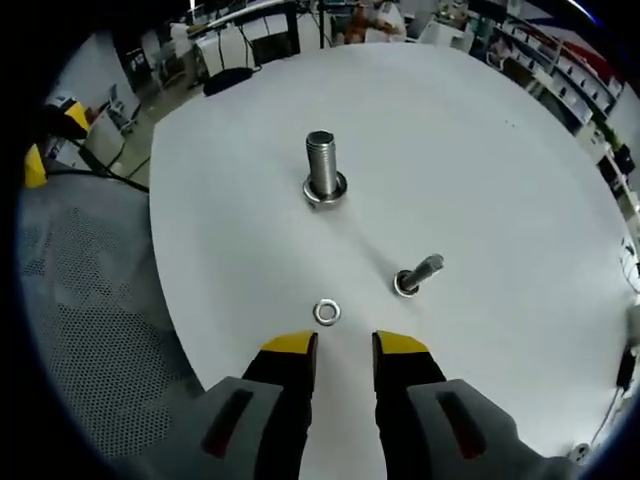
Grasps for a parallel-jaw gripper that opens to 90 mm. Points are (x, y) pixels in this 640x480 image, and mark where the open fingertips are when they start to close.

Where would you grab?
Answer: [[301, 182], [343, 158]]

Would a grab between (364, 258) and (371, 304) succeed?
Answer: No

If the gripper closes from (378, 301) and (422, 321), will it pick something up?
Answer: No

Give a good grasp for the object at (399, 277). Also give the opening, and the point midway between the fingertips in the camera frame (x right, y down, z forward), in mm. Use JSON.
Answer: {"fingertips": [[410, 257], [423, 295]], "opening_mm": 26, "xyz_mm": [53, 22, 125]}

